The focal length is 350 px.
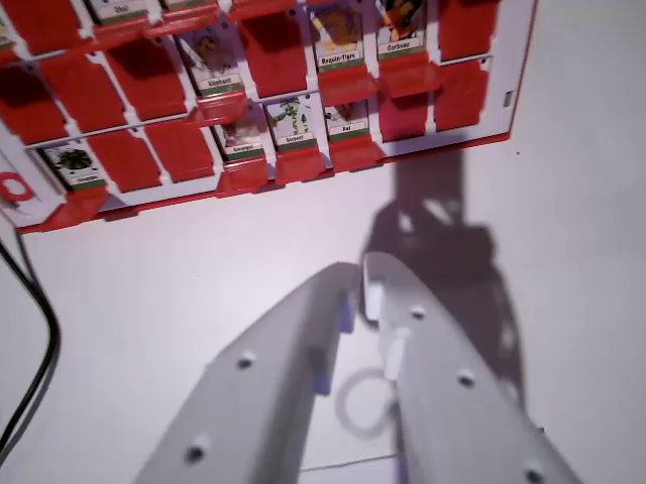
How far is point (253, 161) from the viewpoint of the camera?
20.5 cm

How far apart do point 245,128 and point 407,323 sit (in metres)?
0.161

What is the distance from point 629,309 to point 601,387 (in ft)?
0.163

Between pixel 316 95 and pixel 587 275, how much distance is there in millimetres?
192

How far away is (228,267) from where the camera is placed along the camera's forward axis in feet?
0.725

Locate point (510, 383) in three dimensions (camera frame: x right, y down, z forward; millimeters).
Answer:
(110, 92, 207)

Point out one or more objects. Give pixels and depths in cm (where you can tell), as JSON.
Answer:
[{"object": "black cable", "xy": [54, 334]}, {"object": "white table", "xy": [182, 271], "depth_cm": 22.2}]

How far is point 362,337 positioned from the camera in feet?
0.701

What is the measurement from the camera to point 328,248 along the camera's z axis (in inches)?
8.63

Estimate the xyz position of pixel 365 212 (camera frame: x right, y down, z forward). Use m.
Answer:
(0.026, -0.011, 0.220)

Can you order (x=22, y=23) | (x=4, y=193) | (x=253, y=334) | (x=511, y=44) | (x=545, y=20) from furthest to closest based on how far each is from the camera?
(x=545, y=20), (x=4, y=193), (x=511, y=44), (x=22, y=23), (x=253, y=334)

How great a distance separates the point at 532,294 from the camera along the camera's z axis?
0.694ft

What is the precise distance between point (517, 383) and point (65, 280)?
0.286 m

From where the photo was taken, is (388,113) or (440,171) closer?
(388,113)

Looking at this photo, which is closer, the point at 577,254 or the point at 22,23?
the point at 22,23

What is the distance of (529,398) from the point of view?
0.677ft

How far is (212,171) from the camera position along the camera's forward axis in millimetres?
206

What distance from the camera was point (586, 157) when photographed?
0.714 ft
